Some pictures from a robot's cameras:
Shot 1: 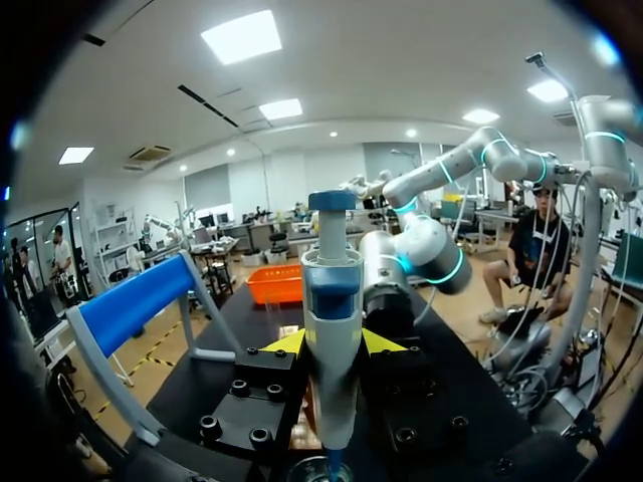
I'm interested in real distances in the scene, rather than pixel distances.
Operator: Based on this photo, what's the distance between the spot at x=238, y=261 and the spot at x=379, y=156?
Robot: About 4.38 metres.
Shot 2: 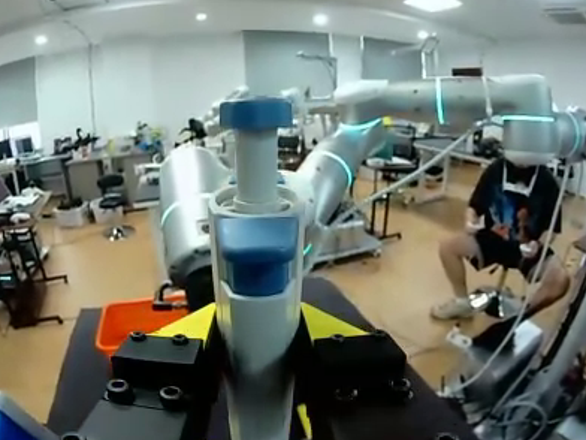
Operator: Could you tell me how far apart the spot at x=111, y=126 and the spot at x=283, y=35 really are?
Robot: About 3.43 metres.
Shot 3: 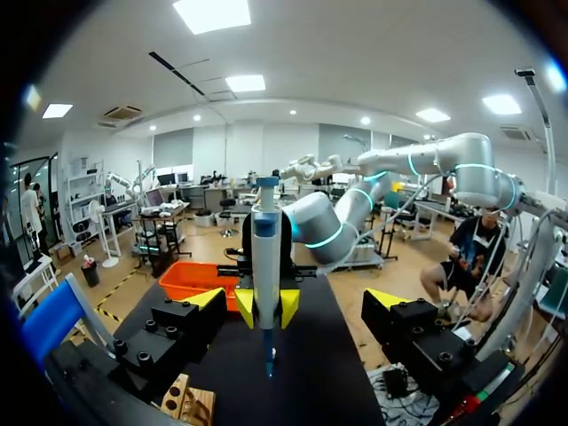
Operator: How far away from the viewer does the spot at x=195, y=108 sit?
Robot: About 3.04 metres.
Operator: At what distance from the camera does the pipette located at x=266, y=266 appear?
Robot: About 0.15 metres.
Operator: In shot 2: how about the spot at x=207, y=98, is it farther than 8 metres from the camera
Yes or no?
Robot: No.
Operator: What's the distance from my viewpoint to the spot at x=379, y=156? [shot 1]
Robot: About 5.18 metres.
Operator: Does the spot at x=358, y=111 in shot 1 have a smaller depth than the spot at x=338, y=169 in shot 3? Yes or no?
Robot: No.
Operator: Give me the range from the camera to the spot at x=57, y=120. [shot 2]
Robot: About 4.03 metres.
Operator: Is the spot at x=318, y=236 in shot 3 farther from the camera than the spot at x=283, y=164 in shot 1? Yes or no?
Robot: No.
